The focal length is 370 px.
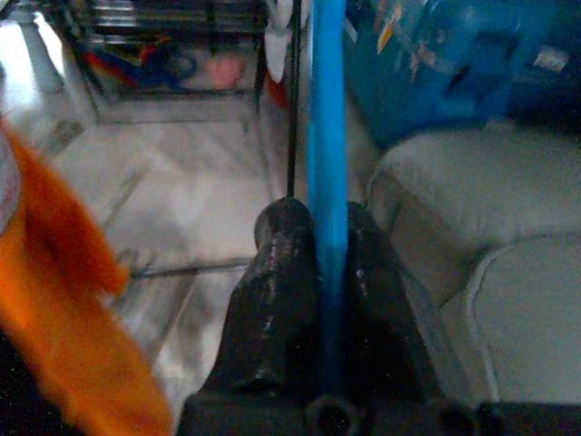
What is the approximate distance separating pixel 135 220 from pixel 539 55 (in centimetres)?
93.2

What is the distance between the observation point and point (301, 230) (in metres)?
0.077

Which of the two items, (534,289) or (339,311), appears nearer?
(339,311)

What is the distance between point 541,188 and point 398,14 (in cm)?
29.7

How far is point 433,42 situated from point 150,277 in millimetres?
778

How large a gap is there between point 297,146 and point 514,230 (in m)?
0.518

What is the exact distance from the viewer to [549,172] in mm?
426

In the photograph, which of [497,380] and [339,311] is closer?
[339,311]

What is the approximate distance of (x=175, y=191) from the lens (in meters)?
1.078

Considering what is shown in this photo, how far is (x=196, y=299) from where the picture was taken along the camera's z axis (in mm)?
877

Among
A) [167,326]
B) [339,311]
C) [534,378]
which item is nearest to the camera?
[339,311]

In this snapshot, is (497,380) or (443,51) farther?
(443,51)

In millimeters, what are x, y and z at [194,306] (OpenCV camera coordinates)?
(-226, 217, 865)

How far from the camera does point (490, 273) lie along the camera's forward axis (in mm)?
355

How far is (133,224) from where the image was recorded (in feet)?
3.248

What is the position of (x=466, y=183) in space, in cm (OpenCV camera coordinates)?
(19.9, -3.5, 42.0)

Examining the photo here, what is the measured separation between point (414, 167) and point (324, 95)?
41.2cm

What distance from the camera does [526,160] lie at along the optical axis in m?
0.441

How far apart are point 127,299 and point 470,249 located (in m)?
0.759

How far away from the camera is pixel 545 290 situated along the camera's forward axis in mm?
326

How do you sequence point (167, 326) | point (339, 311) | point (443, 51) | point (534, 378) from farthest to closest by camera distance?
point (167, 326), point (443, 51), point (534, 378), point (339, 311)

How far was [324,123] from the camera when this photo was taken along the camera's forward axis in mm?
78

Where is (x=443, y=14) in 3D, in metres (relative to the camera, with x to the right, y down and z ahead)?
(0.178, -0.233, 0.430)
